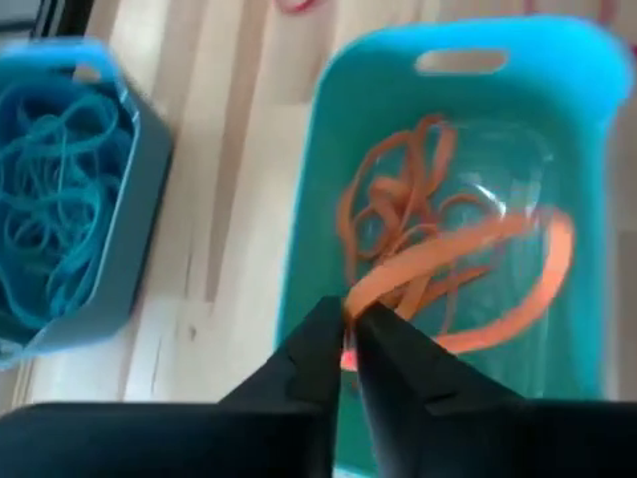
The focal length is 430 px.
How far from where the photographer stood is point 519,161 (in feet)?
0.619

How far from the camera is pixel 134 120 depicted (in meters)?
0.208

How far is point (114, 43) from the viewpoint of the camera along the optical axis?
28.6 centimetres

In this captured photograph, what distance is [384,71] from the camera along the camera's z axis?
0.572 ft

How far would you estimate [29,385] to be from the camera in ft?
0.789

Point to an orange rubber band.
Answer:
(482, 258)

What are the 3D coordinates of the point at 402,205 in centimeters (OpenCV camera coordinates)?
(3.7, -1.5, 18.9)

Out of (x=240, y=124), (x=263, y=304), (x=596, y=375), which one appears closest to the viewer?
(x=596, y=375)

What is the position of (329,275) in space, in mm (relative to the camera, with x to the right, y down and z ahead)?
(5, 15, 179)

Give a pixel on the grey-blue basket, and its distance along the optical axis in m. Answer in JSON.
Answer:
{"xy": [143, 146], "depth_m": 0.215}

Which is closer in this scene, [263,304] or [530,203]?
[530,203]

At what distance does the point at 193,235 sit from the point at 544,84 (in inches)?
7.04

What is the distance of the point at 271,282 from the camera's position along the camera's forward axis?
0.214m

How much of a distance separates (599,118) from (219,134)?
0.181 metres

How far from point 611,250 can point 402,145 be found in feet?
0.316

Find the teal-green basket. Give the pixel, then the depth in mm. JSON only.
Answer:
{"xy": [317, 199], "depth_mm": 166}

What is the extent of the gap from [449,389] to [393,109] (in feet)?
0.505

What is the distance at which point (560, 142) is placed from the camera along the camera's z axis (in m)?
0.178

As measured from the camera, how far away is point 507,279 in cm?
18.0

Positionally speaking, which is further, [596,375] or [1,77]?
[1,77]
